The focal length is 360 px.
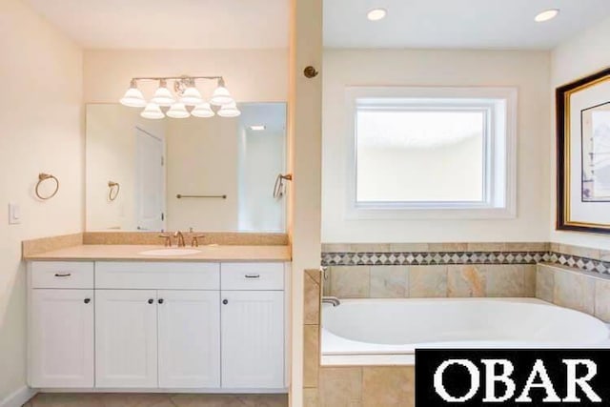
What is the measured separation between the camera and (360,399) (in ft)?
5.77

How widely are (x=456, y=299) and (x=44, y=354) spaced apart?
2.74 m

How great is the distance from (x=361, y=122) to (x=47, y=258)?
230cm

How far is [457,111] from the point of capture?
2.83 metres

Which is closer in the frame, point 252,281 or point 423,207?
point 252,281

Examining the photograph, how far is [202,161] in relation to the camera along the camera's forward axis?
2.73 m

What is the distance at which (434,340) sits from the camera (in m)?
2.61

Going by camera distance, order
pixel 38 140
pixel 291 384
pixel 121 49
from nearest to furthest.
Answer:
1. pixel 291 384
2. pixel 38 140
3. pixel 121 49

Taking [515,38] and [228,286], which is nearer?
[228,286]

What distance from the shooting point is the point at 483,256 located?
2748mm

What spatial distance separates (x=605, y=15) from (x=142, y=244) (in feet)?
11.4

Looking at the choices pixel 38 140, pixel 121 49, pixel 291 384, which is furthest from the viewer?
pixel 121 49

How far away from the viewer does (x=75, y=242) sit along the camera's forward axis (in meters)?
2.61

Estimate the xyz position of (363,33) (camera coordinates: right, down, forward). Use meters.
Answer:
(0.41, -1.17, 2.47)

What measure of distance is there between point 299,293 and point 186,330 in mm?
783

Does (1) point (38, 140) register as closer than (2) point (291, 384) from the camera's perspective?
No

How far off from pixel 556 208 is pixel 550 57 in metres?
1.15

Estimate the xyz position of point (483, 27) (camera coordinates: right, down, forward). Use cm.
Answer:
(120, -118, 239)

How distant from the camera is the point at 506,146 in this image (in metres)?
2.76

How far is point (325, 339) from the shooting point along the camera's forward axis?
1.96 m

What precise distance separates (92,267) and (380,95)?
2255 millimetres

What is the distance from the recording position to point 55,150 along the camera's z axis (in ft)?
7.86

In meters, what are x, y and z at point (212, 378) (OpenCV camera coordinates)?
(-0.54, 1.03, 2.09)
